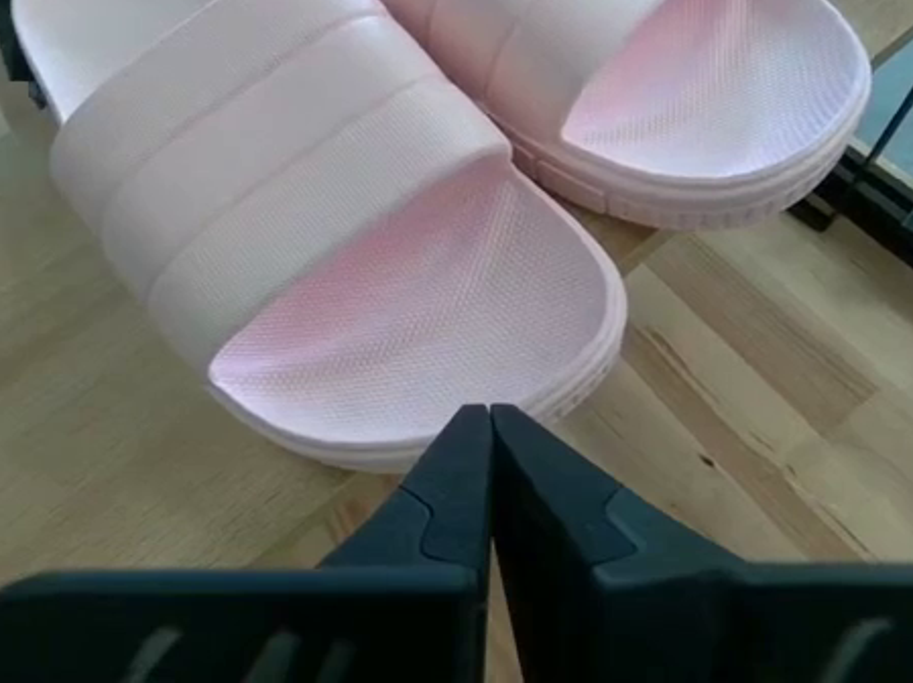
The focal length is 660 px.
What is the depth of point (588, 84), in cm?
16.4
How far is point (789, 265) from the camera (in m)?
0.337
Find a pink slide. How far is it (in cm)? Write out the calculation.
Position in the image: (375, 287)
Opposite edges: (151, 314), (436, 68)
Apparent size = √((436 - 151)² + (314 - 68)²) = 376 px
Actual size ≈ 9.0 cm
Distance from the camera = focal length × actual size / apparent size = 660 × 9.0 / 376 = 15.8 cm
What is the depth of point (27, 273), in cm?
21.4
